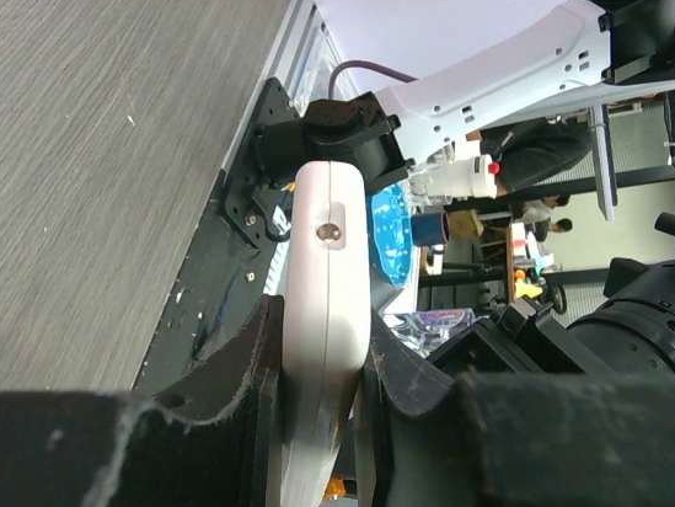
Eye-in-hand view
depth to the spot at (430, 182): 98.9 centimetres
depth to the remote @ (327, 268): 10.6 centimetres
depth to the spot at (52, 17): 30.1 centimetres
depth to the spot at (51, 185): 28.9 centimetres
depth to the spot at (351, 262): 10.8 centimetres
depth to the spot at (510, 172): 151.5 centimetres
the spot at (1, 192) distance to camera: 26.2 centimetres
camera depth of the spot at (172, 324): 36.9 centimetres
